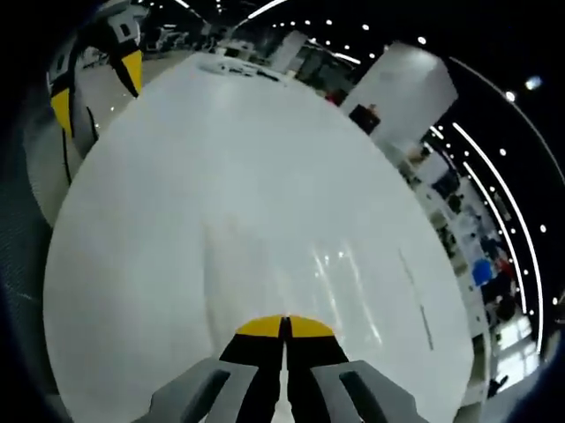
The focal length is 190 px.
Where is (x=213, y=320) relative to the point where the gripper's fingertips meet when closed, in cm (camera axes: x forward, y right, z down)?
(0.7, -7.1, 2.5)

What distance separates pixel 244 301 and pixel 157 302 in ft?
0.26

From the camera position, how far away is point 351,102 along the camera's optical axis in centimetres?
225.1

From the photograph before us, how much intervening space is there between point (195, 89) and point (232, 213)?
41.7 centimetres

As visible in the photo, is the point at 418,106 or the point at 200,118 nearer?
the point at 200,118

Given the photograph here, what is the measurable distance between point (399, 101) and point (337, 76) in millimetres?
2613

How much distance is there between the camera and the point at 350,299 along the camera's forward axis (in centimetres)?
21.9

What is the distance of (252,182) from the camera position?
0.828 ft

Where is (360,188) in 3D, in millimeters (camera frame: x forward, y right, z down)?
(436, 193, -91)

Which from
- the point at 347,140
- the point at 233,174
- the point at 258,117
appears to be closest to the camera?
the point at 233,174

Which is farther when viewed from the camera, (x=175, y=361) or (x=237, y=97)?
(x=237, y=97)

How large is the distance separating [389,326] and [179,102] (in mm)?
573

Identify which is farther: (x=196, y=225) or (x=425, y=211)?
(x=425, y=211)

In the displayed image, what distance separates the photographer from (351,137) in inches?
29.84

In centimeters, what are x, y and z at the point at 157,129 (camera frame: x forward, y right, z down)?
(22.0, -20.2, -15.3)

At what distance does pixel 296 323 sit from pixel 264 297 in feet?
0.27

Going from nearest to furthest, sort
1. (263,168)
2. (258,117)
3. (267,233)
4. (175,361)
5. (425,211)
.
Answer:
1. (175,361)
2. (267,233)
3. (263,168)
4. (258,117)
5. (425,211)

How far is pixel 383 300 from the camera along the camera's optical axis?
24.7 cm

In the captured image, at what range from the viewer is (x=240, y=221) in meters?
0.21

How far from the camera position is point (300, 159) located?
35.9 centimetres

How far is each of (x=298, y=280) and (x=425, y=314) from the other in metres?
0.35

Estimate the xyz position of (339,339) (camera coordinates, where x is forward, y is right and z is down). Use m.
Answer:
(0.176, 0.063, 0.131)

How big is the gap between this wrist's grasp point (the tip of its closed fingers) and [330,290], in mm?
99

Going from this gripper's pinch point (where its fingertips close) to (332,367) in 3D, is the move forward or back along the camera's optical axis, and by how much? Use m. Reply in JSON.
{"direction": "back", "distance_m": 0.076}

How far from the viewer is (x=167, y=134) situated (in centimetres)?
22.4

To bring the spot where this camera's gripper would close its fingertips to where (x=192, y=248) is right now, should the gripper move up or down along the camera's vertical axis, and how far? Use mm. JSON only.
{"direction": "up", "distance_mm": 33}

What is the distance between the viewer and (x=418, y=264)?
38.7 cm
